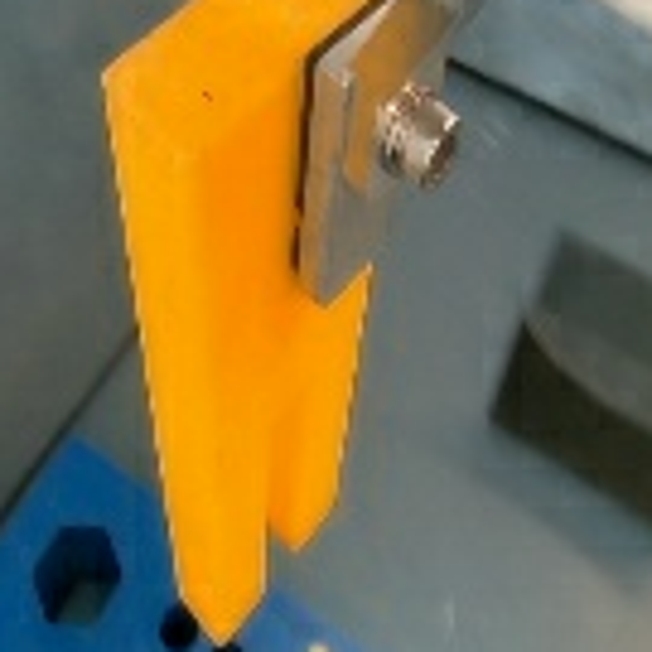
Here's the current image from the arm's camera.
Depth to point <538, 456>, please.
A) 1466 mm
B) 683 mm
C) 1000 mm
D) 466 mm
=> D) 466 mm
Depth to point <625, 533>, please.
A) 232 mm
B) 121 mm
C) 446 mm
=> C) 446 mm
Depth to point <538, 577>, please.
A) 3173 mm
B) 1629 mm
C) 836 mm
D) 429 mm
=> D) 429 mm
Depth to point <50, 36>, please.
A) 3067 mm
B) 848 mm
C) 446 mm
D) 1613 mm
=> C) 446 mm
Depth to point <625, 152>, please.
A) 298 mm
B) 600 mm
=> B) 600 mm
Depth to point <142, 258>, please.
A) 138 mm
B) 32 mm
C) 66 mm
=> A) 138 mm
